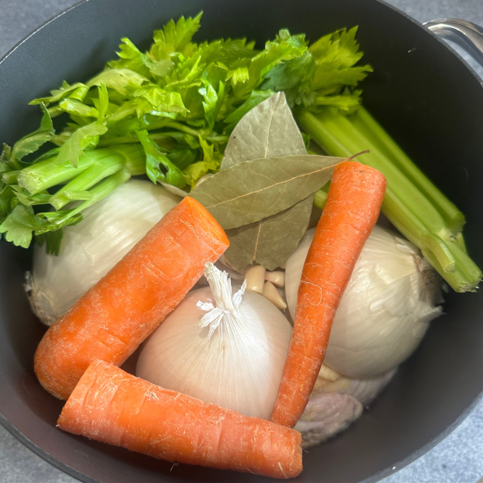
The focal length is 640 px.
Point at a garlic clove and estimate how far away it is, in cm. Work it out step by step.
Position in the image: (274, 295)
Opposite edges: (264, 283), (285, 308)
Apparent size = √((285 − 264)² + (308 − 283)²) = 33 px
Real size ≈ 1.8 cm
Depth = focal length × real size / apparent size = 640 × 1.8 / 33 = 34.9 cm
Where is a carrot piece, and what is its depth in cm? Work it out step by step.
Position in the image: (326, 280)
Opposite edges: (281, 423), (362, 164)
Apparent size = √((362 − 281)² + (423 − 164)²) = 271 px
Real size ≈ 13.8 cm
Depth = focal length × real size / apparent size = 640 × 13.8 / 271 = 32.6 cm
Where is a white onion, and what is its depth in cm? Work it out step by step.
Position in the image: (221, 353)
Opposite edges: (144, 342), (286, 353)
Apparent size = √((286 − 144)² + (353 − 342)²) = 142 px
Real size ≈ 6.9 cm
Depth = focal length × real size / apparent size = 640 × 6.9 / 142 = 31.1 cm
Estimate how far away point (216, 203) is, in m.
0.338
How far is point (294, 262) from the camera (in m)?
0.350
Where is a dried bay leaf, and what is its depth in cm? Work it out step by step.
Position in the image: (264, 187)
Opposite edges: (244, 270), (280, 93)
Apparent size = √((280 − 244)² + (270 − 93)²) = 181 px
Real size ≈ 9.5 cm
Depth = focal length × real size / apparent size = 640 × 9.5 / 181 = 33.6 cm
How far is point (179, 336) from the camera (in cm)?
31.6
